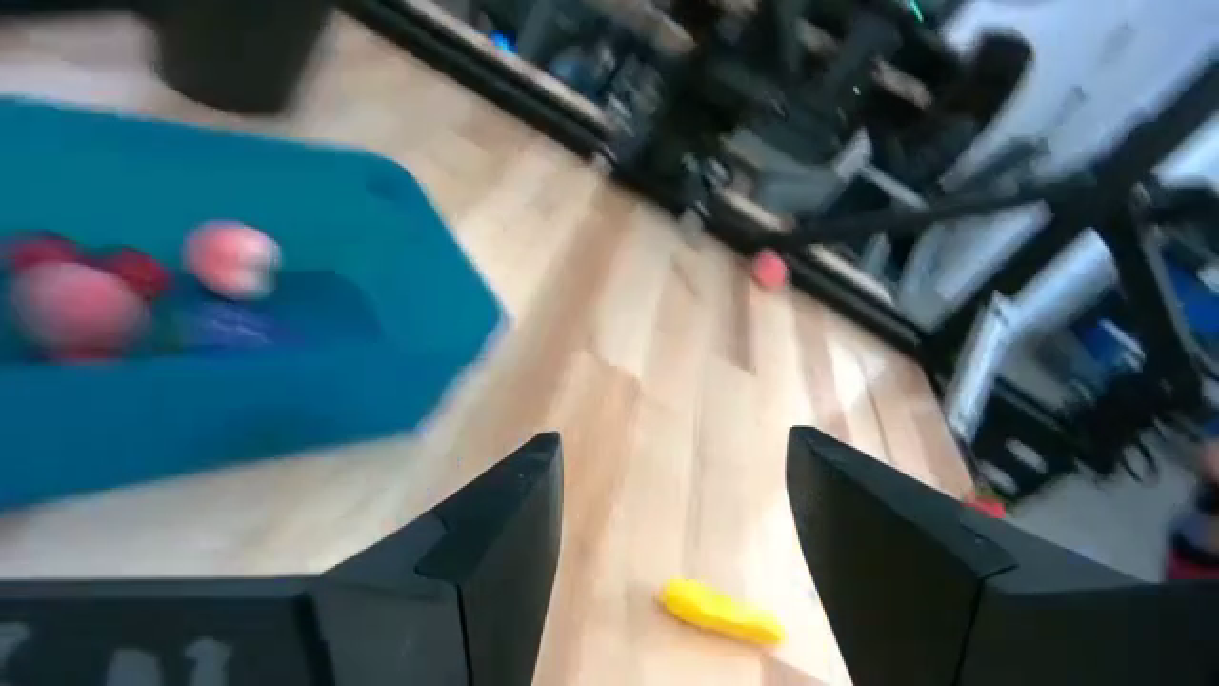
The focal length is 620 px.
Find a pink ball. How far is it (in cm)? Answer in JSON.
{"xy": [231, 258], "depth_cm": 25.7}
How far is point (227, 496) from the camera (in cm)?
21.4
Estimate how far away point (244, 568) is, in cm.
20.1
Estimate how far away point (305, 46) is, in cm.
37.4
